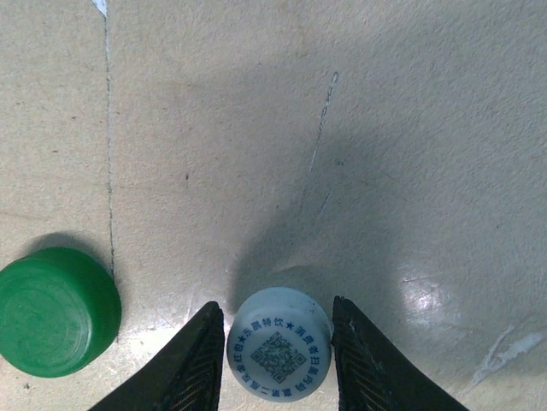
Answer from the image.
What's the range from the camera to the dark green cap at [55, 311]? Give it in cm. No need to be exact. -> approximately 10 centimetres
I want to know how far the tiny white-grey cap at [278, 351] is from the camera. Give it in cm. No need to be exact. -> approximately 9 centimetres
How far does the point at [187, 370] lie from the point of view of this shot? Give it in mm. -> approximately 63 millimetres
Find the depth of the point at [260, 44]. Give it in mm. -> approximately 92 millimetres
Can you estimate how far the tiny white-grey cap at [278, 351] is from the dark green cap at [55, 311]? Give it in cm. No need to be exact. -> approximately 7 centimetres
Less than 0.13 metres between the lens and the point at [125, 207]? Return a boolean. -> true
